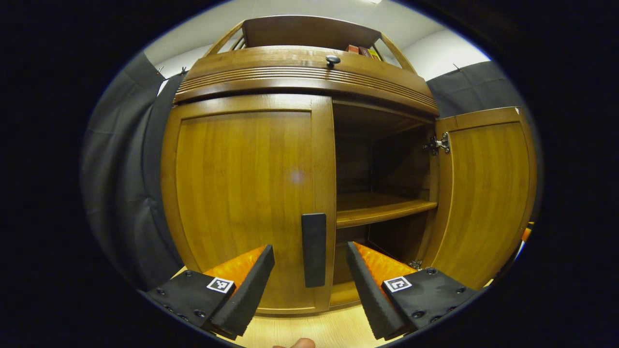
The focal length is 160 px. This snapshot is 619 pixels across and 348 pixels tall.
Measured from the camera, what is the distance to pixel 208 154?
0.188 meters

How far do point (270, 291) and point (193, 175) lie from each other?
0.890 feet

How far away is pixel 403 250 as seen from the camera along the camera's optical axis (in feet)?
1.292

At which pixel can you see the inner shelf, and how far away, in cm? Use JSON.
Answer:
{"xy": [382, 207], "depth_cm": 32.5}

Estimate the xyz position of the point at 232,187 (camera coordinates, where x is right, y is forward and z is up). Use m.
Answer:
(-0.107, 0.199, -0.017)

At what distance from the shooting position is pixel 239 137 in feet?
0.647

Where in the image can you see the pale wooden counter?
[309,331]

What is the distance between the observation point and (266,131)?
0.673 ft

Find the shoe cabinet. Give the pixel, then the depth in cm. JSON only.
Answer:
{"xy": [309, 160], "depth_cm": 21.8}

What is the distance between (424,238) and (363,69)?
1.626 feet

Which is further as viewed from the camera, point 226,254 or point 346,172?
point 346,172

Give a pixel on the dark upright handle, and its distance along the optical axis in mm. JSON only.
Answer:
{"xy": [314, 249], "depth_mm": 202}

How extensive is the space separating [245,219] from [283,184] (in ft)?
0.265

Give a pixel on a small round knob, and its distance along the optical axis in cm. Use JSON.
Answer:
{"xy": [332, 60], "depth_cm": 19.6}

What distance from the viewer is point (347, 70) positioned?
0.713 ft

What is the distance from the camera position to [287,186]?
0.700ft

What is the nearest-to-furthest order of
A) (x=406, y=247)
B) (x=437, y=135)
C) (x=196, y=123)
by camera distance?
(x=196, y=123) < (x=437, y=135) < (x=406, y=247)

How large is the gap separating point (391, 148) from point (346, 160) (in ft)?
0.613

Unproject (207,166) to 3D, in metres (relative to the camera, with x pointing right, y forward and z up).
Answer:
(-0.147, 0.189, 0.017)

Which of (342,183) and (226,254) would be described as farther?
(342,183)

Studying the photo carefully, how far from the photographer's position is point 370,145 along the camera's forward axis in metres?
0.611

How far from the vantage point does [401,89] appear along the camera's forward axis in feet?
0.782
